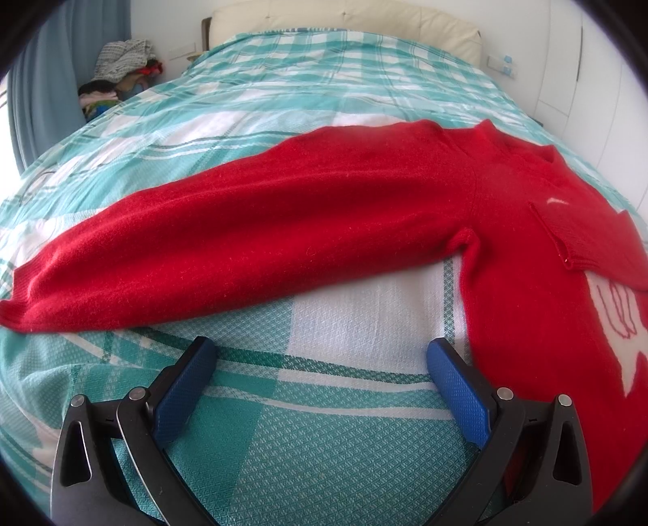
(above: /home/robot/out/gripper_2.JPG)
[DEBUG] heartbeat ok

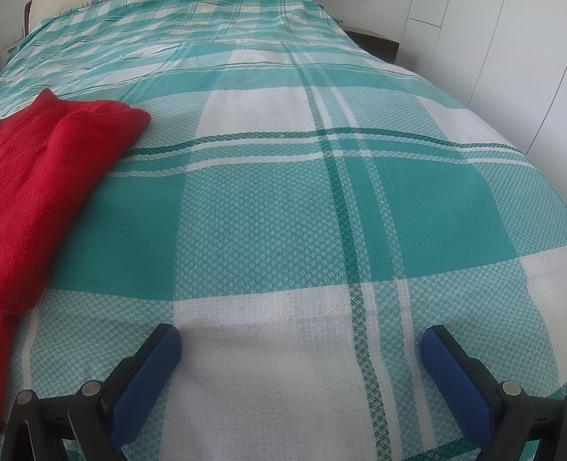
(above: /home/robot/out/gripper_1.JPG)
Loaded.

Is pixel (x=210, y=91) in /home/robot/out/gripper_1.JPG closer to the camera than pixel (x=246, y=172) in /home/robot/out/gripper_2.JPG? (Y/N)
N
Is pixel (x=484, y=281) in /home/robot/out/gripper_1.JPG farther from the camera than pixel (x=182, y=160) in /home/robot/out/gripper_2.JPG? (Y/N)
N
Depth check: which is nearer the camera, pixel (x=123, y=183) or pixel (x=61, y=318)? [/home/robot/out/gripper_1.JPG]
pixel (x=61, y=318)
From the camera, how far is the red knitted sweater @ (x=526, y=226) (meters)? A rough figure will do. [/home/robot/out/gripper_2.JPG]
0.12
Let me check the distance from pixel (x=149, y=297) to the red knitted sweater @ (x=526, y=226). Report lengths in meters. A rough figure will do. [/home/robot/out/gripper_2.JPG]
0.22
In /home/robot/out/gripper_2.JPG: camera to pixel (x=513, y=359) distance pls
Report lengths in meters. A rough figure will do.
0.08
